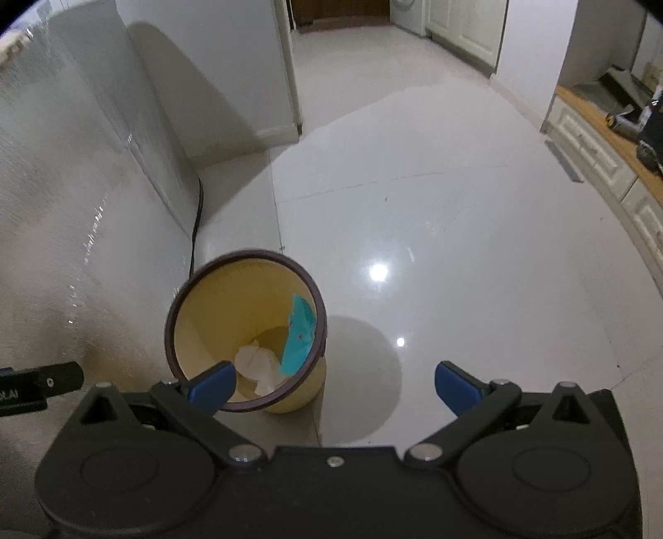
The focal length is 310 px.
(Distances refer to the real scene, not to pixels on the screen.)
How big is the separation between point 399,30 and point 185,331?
8.651 feet

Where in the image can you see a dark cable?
[194, 232]

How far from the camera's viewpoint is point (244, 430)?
592mm

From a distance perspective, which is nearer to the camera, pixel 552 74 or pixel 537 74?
pixel 552 74

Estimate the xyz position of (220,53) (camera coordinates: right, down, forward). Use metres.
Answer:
(-0.354, -0.702, 0.677)

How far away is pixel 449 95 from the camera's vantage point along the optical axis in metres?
1.184

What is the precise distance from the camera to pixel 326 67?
1397 millimetres

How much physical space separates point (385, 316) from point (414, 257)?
0.593 feet

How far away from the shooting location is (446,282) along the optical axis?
2.390ft

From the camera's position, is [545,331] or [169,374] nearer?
[169,374]

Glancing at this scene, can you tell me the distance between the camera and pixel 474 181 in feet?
2.927

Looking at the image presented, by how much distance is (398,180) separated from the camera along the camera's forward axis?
90.3 centimetres

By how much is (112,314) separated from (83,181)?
22.9 centimetres

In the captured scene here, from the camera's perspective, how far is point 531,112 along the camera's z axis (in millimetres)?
1050

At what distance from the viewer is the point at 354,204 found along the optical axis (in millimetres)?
868

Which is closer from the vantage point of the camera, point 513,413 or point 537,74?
point 513,413

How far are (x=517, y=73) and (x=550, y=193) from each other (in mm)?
719

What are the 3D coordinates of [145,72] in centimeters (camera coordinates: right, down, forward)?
(-52.4, -58.4, 55.8)
